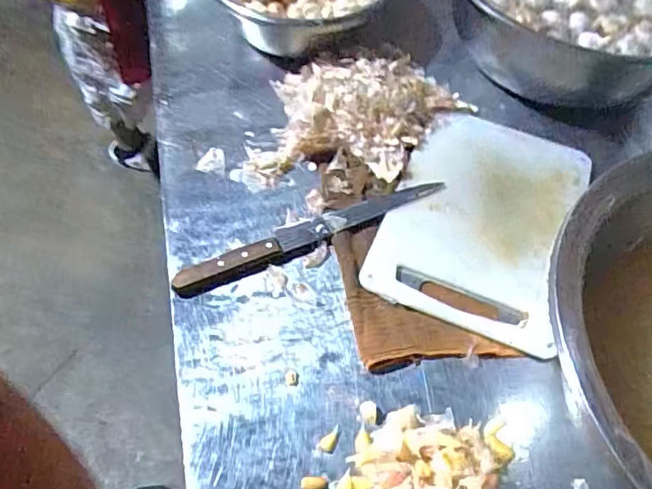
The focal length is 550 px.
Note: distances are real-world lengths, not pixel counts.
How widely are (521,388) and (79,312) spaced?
1.26 metres

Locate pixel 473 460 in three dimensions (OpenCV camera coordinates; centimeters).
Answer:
(14.0, 20.5, 52.7)

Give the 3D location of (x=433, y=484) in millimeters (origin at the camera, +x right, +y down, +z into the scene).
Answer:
(99, 220, 508)

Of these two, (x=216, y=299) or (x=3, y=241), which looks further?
(x=3, y=241)

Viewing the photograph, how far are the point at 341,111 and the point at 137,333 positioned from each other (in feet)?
3.20

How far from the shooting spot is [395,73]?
0.84 meters

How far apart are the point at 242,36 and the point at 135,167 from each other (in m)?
0.96

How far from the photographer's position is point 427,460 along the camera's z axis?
0.53m

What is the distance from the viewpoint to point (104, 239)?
160.5 centimetres

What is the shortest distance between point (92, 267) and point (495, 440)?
1.31 m

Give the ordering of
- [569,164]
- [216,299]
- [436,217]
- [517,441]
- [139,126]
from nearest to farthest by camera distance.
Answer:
[517,441]
[216,299]
[436,217]
[569,164]
[139,126]

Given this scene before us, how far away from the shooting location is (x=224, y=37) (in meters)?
0.86

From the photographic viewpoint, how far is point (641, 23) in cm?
86.0

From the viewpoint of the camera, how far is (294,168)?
74.8cm

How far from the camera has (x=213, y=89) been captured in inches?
32.36

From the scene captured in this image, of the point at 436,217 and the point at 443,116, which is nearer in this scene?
the point at 436,217

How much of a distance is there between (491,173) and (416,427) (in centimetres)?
38.0

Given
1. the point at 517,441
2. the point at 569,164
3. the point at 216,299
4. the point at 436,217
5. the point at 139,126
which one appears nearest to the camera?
the point at 517,441

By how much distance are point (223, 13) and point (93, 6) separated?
0.48 m

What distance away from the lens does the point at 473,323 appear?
63.4cm

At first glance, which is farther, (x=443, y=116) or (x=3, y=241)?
(x=3, y=241)

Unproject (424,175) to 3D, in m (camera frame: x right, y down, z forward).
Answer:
(0.133, -0.093, 0.744)

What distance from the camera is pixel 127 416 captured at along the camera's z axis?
1.35 metres
